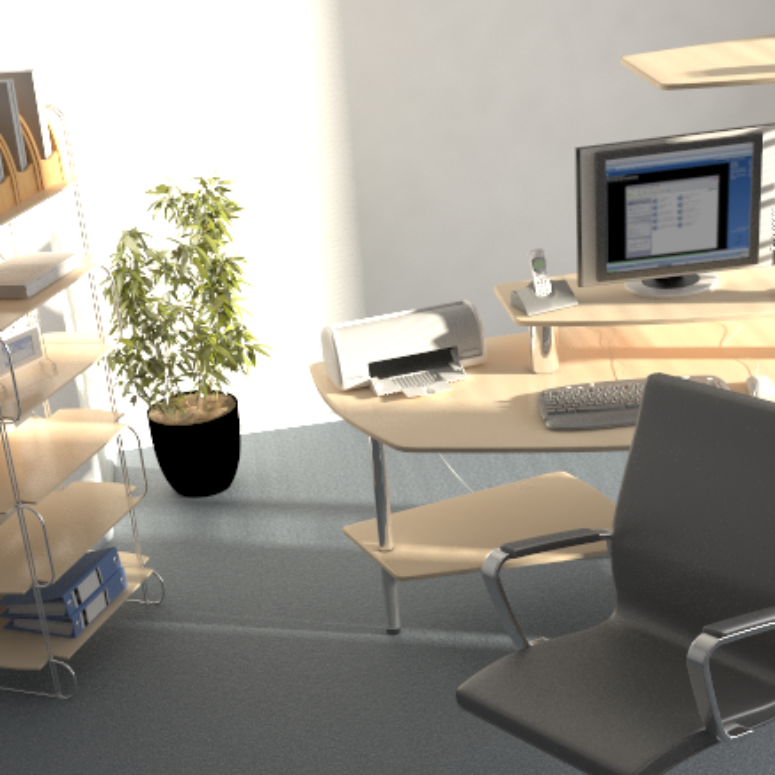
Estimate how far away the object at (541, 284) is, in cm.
431.7
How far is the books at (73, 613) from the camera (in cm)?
479.7
